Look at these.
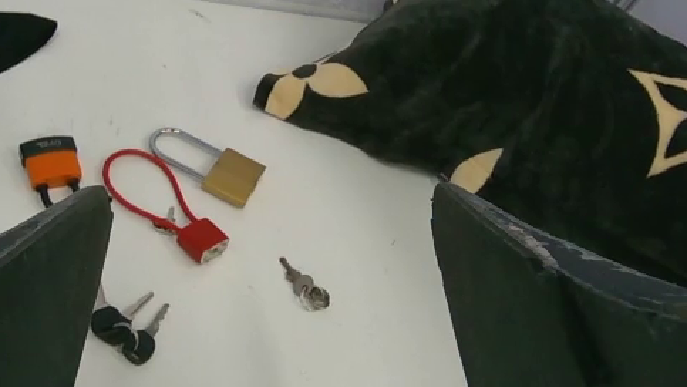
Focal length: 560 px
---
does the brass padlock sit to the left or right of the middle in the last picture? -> left
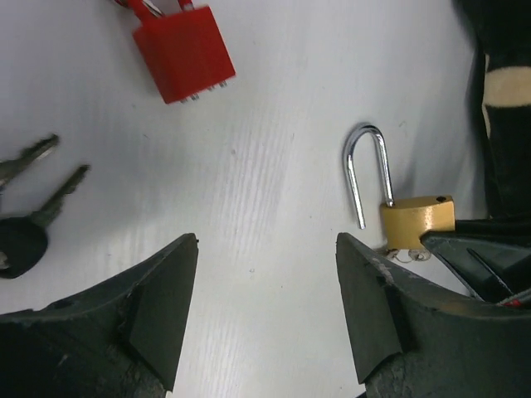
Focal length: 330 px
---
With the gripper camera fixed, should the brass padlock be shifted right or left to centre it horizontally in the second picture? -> left
